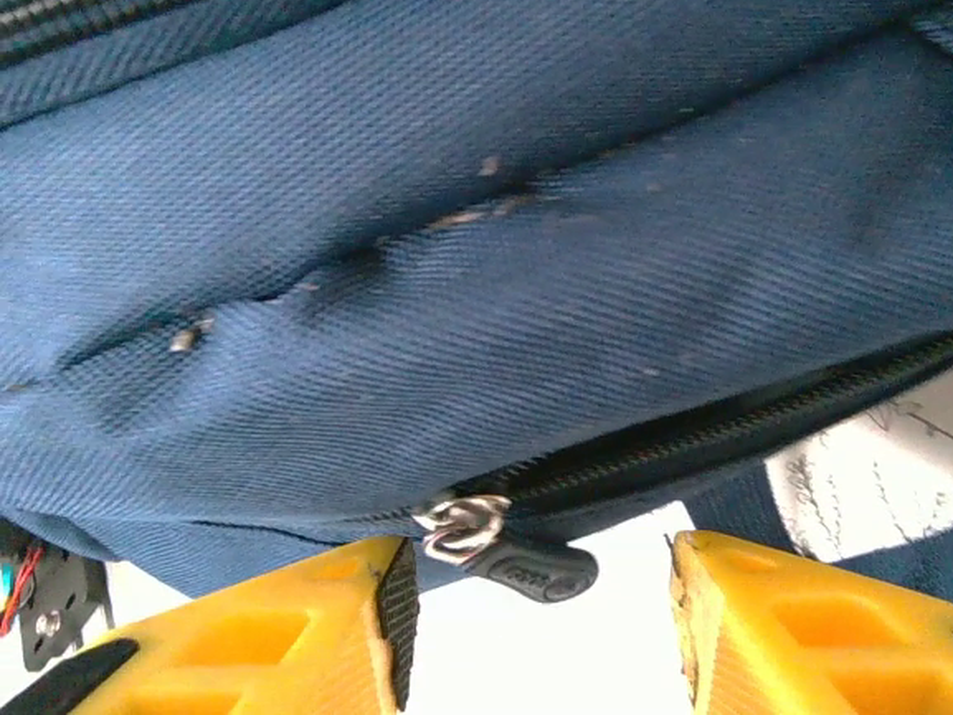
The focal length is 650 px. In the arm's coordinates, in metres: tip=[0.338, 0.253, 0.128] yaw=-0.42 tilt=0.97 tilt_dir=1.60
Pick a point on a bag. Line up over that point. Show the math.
Bag: pixel (555, 218)
Where the gripper would land: (541, 563)
Offset right in the picture ≈ 0.024 m
Offset up in the picture ≈ 0.032 m
Picture right, in the arm's axes = (cos(yaw), sin(yaw)) = (cos(-0.42), sin(-0.42)) = (0.913, -0.408)
Picture up, in the arm's axes = (-sin(yaw), cos(yaw)) = (0.408, 0.913)
Move = offset right × picture right + offset up × picture up = 0.024 × (0.913, -0.408) + 0.032 × (0.408, 0.913) = (0.035, 0.019) m
Goal = tip + move = (0.338, 0.253) + (0.035, 0.019) = (0.373, 0.272) m
Distance to move = √(0.035² + 0.019²) = 0.040 m
Already lined up (within 0.02 m)? 0.040 ≥ 0.02, so no
